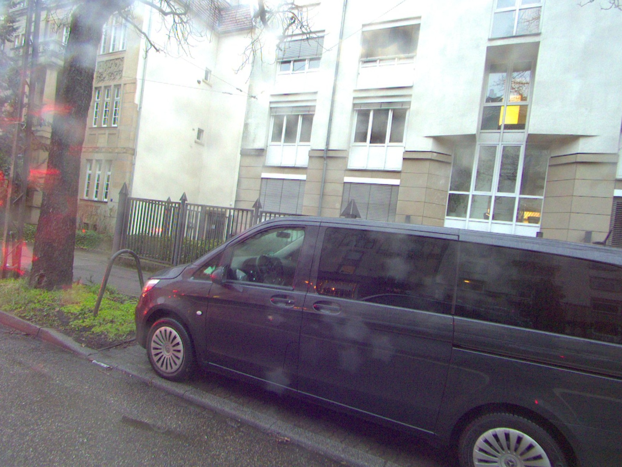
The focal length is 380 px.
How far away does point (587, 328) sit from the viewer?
2.54 metres

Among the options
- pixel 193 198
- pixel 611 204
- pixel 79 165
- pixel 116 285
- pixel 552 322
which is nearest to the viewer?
pixel 552 322

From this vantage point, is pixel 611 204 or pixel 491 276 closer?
pixel 491 276

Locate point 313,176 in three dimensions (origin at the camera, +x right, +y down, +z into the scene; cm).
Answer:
(11, -219, 1544)

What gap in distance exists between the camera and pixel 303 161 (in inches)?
627

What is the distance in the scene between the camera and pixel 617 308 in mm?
2539

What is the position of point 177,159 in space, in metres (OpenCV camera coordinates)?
(-8.20, -4.37, 23.36)

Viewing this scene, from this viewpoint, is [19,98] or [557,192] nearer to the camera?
[19,98]

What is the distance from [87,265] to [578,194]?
575 inches

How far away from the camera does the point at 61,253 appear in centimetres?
629

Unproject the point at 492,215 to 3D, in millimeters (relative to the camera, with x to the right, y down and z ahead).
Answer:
(6108, -566, 13273)

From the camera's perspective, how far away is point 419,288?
2997 mm

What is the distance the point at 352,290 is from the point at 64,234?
550 cm

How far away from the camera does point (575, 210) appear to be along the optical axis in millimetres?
11845

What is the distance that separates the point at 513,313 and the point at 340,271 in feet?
4.26

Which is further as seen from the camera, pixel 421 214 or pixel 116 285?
pixel 421 214

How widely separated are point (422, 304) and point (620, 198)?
11.8 meters

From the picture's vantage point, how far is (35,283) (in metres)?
6.12

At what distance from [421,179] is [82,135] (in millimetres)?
10617

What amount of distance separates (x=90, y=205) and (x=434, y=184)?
55.1 ft

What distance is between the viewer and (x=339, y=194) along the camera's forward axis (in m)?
14.9

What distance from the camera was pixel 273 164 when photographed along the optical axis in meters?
16.5

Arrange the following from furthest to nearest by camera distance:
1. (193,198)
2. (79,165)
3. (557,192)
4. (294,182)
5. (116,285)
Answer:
(193,198) > (294,182) > (557,192) > (116,285) > (79,165)
